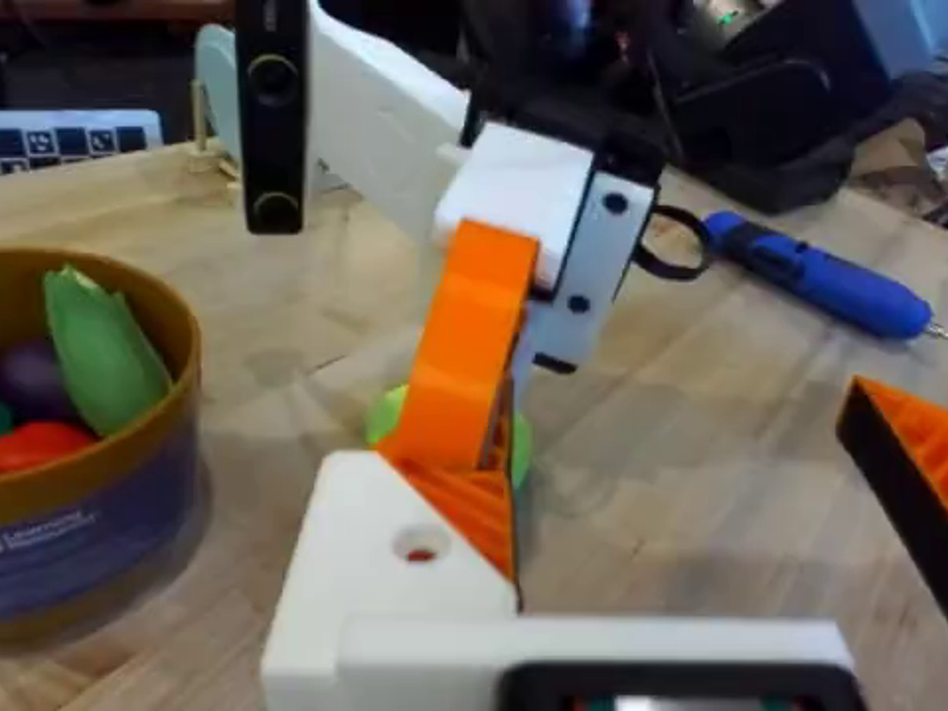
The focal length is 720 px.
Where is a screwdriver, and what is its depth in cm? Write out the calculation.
Position in the image: (838, 285)
Edges: (816, 305), (839, 256)
Size in the image = sqrt((839 - 816)^2 + (305 - 256)^2) = 54 px
True size: about 4.4 cm
Depth = focal length * true size / size in the image = 720 * 4.4 / 54 = 58.7 cm
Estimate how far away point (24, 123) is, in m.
1.31
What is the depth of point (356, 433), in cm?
39.5
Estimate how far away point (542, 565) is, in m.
0.35
